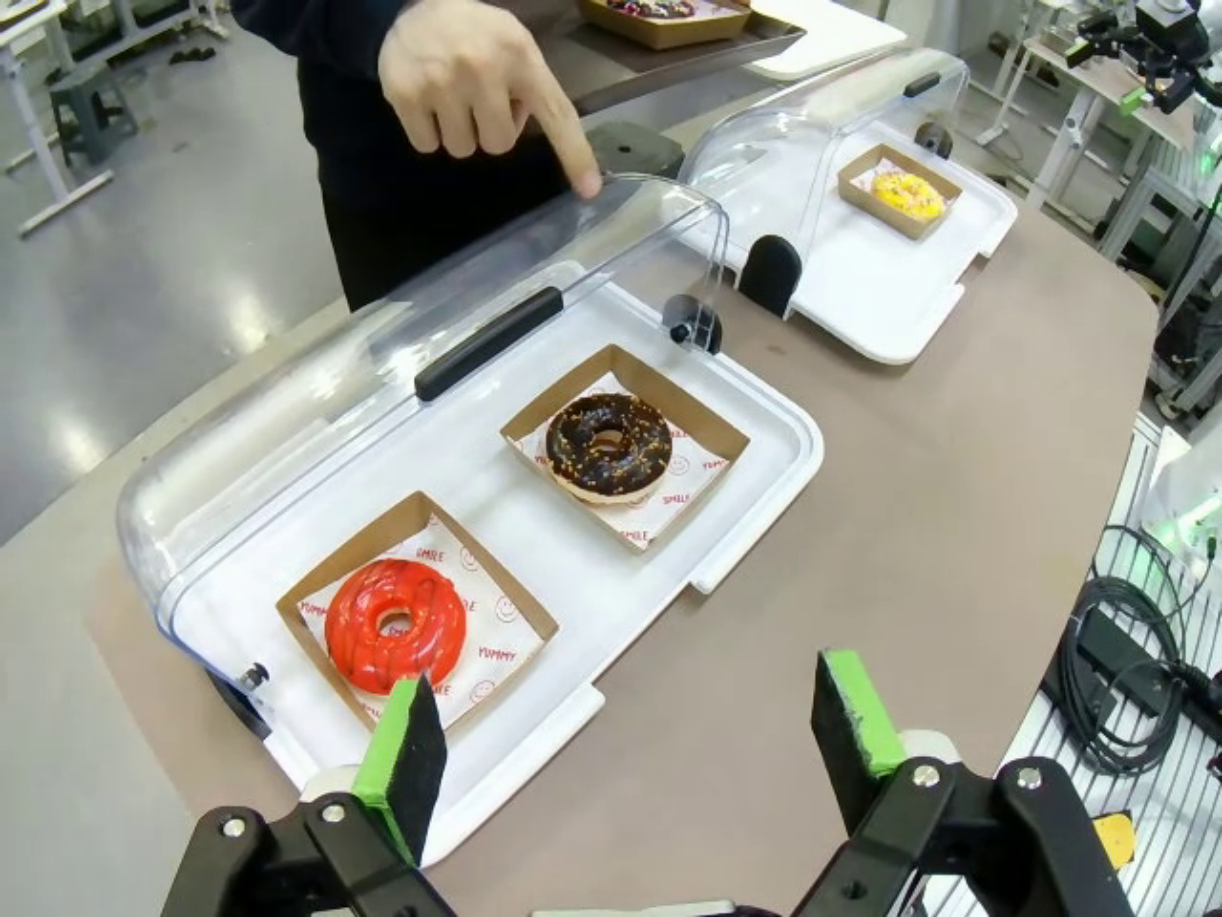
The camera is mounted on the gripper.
### Jaw opening for the chocolate donut at (x=608, y=440) (millimetres)? Tell me briefly.
Maybe 90 millimetres.

### Checking: how far is the red donut at (x=371, y=658) from the cardboard box at (x=913, y=228) (millimetres)? Tell me briefly.
Roughly 709 millimetres in a straight line.

### Given the cardboard box at (x=913, y=228) and the red donut at (x=371, y=658), return the one closer to the camera. Tell me briefly.
The red donut is the nearer one.

